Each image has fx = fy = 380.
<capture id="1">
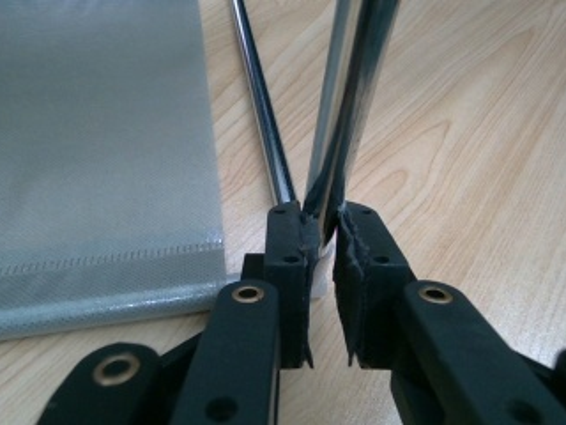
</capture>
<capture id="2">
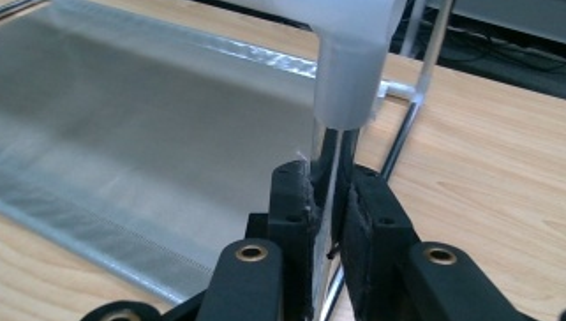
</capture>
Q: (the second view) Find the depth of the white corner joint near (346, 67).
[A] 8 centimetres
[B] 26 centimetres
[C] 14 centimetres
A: [A]
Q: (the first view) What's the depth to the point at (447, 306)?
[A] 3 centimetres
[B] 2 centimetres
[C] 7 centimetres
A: [C]
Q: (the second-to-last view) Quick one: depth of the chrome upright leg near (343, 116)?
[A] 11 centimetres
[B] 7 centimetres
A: [B]
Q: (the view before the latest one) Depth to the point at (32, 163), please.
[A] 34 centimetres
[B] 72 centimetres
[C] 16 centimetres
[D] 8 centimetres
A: [C]
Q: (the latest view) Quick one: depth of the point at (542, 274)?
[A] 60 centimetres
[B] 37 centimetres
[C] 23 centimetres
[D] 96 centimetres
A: [C]
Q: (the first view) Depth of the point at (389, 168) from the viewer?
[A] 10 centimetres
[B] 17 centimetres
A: [B]
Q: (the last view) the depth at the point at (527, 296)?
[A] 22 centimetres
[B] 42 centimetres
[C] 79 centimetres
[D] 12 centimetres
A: [A]
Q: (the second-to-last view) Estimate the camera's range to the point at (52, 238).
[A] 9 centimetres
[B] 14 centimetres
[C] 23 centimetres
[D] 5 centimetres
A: [B]
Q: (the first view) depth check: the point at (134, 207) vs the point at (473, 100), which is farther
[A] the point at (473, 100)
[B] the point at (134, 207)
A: [A]
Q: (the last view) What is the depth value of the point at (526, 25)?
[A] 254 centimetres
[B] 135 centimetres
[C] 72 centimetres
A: [B]
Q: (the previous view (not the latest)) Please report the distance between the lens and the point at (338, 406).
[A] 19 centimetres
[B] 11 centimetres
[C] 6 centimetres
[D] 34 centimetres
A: [B]
